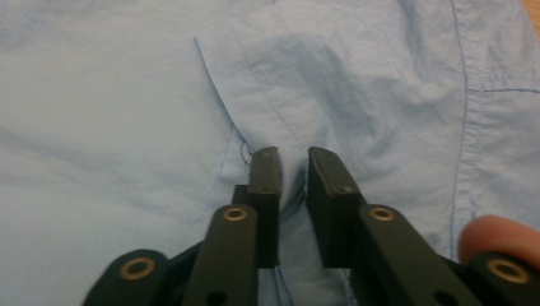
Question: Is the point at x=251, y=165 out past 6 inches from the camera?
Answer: nope

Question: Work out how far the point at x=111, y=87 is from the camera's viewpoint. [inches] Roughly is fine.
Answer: about 5 inches

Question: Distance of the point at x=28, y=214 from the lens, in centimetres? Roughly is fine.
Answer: about 11 centimetres

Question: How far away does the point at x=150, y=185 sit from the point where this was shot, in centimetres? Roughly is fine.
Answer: about 11 centimetres

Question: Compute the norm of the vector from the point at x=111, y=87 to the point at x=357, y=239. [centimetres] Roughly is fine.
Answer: about 13 centimetres

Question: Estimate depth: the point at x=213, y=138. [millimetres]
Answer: about 108 millimetres

